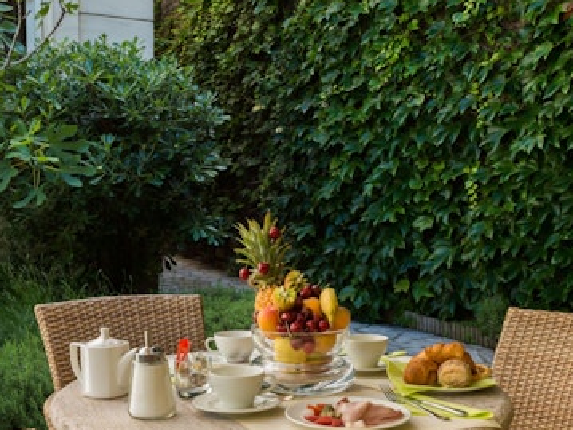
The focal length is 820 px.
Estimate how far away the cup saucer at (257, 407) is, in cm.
187.8
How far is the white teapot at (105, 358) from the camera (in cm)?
194.9
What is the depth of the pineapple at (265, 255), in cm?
224.2
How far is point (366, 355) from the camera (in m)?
2.234
